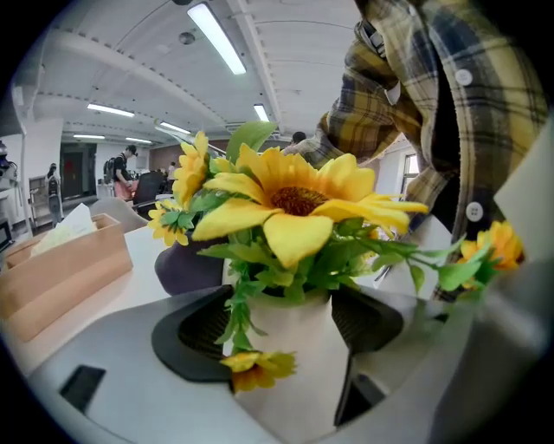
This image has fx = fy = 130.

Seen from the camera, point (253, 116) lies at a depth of 324 centimeters.
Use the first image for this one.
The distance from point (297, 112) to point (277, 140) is 150 centimeters.
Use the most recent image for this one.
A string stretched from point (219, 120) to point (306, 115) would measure 266 centimeters.
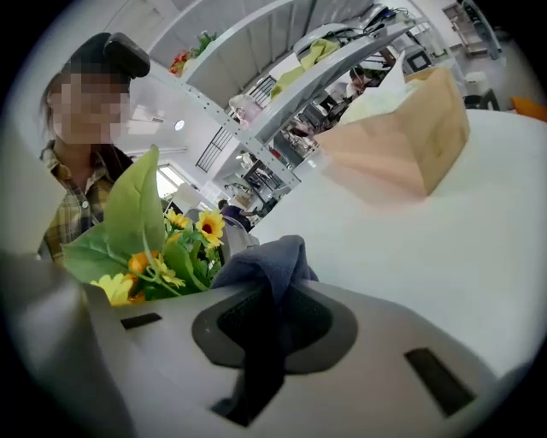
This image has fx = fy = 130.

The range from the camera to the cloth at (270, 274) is 8 centimeters.
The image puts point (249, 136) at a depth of 46 centimeters.
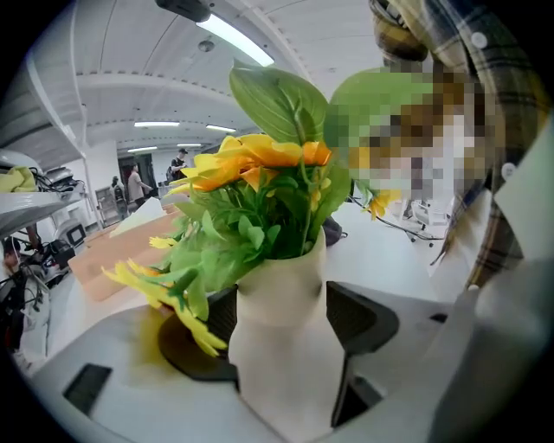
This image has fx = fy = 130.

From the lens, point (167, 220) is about 18 centimeters away.
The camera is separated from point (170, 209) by 26 centimeters.
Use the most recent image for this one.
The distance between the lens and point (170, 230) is 18 centimeters.
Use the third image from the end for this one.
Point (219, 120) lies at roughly 329 centimeters from the camera.
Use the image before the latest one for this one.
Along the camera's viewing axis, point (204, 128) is 513 centimeters out.
